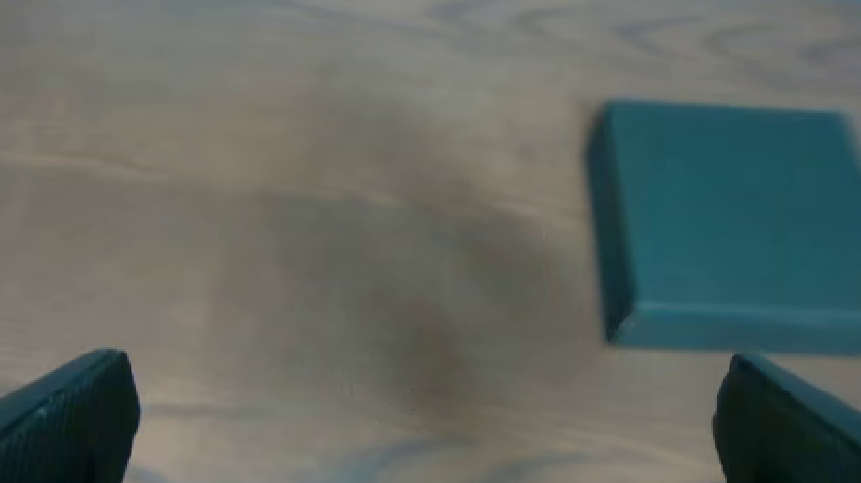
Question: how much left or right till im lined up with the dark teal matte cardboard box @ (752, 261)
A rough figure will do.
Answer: The left/right displacement of the dark teal matte cardboard box @ (752, 261) relative to the tool tip is 23 cm to the right.

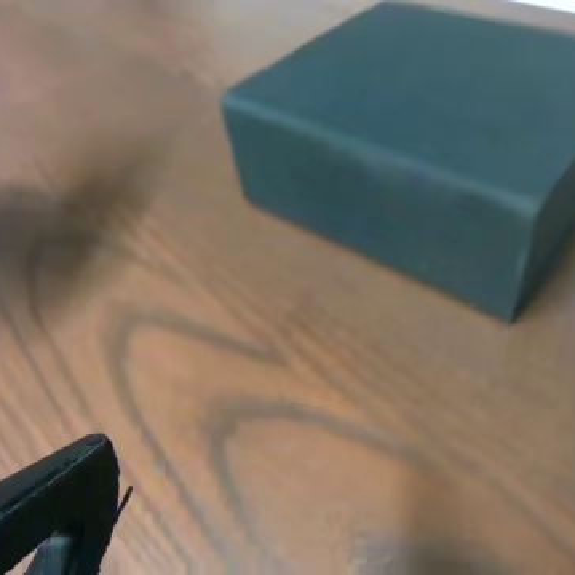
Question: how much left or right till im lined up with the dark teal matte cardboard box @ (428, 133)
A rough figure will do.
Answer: The left/right displacement of the dark teal matte cardboard box @ (428, 133) relative to the tool tip is 3 cm to the right.

